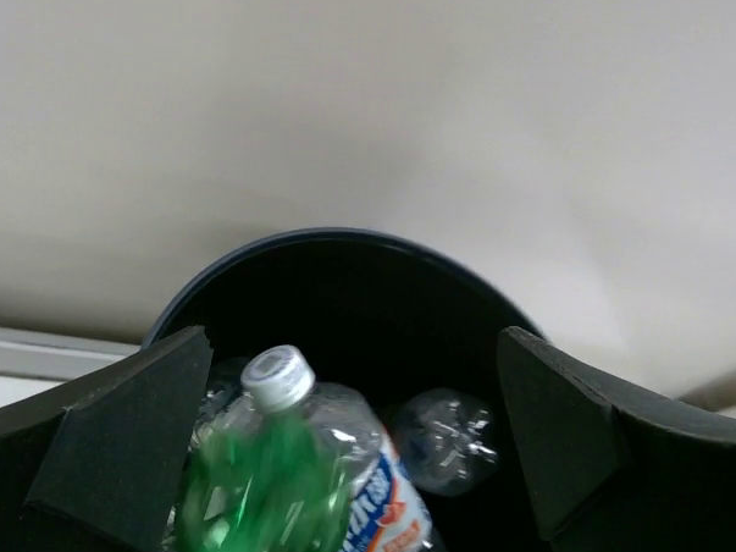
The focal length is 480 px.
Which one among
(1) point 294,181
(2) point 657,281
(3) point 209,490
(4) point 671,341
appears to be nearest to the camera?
(3) point 209,490

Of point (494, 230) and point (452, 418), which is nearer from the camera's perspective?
point (452, 418)

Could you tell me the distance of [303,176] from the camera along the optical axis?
1.026 feet

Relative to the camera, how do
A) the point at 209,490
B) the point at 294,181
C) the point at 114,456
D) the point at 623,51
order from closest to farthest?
the point at 114,456 < the point at 209,490 < the point at 623,51 < the point at 294,181

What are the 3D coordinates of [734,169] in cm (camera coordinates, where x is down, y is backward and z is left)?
(-7.3, -32.2, -25.0)

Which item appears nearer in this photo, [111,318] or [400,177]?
[400,177]

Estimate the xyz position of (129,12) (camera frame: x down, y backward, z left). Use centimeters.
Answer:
(-12.6, -22.9, 11.4)

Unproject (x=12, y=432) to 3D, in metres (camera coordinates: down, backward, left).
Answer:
(0.023, -0.070, 0.053)

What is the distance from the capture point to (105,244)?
35.5 centimetres

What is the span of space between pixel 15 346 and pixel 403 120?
0.37 meters

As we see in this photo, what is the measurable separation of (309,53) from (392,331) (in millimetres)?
162

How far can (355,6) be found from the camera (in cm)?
23.1

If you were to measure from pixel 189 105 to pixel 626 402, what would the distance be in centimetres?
26.3

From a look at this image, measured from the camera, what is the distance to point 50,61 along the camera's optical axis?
0.804 feet

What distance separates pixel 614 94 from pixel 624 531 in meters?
0.27

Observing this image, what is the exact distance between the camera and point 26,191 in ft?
1.02

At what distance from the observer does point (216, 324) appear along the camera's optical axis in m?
0.23

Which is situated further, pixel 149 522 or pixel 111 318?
pixel 111 318

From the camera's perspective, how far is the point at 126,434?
9.9 cm

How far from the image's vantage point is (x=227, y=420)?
237 millimetres

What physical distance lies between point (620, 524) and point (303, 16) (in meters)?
0.24

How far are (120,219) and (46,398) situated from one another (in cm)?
27.7

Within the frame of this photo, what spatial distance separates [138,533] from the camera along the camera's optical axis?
0.10m
